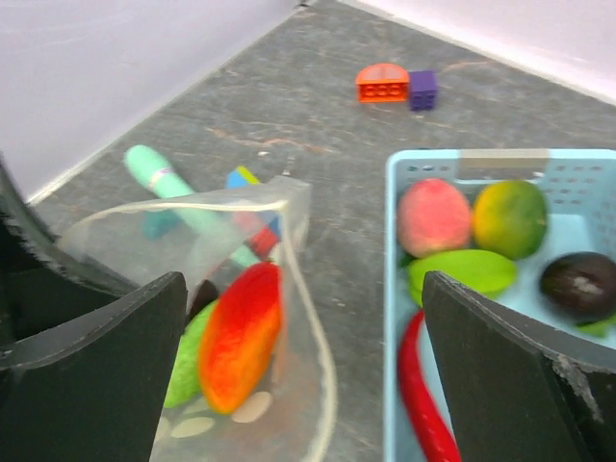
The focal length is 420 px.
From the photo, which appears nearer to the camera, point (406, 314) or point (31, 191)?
point (406, 314)

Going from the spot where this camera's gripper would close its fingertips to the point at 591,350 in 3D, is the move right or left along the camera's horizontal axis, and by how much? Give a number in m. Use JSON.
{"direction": "right", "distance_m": 0.055}

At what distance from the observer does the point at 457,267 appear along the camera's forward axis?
0.355 metres

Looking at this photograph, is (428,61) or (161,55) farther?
(161,55)

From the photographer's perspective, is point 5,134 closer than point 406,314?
No

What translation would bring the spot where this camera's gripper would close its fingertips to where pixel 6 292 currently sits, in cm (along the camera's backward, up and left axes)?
(-0.5, -0.6, 11.2)

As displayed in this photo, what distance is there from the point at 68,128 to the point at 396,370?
1.816 feet

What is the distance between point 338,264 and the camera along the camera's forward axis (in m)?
0.431

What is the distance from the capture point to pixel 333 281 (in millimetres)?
421

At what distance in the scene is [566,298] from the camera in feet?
1.097

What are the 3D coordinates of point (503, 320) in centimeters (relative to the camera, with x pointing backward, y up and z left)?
(-9.6, -2.1, -4.5)

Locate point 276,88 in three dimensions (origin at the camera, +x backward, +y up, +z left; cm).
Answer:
(-59.6, 20.5, 4.5)

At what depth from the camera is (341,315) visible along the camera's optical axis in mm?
401

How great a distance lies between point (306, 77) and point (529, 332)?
1.865 ft

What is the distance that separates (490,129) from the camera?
503mm

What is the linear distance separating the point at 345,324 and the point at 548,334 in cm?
31.5

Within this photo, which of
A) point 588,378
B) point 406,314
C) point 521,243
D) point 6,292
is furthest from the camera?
point 406,314

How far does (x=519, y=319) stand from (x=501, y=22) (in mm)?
591

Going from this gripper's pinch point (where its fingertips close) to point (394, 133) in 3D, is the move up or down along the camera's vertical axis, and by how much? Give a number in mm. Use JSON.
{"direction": "up", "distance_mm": 139}

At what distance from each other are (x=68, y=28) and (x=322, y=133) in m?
0.351

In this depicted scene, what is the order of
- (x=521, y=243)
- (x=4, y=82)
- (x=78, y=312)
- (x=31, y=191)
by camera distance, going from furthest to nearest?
(x=31, y=191)
(x=4, y=82)
(x=521, y=243)
(x=78, y=312)

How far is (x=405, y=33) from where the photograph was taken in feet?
2.052

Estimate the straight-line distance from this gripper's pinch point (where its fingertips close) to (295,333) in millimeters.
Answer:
173

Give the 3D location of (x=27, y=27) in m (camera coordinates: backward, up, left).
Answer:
(-0.493, 0.243, 0.336)

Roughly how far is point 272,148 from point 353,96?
13.6cm

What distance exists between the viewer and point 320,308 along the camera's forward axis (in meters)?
0.407

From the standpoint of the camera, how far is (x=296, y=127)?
548 mm
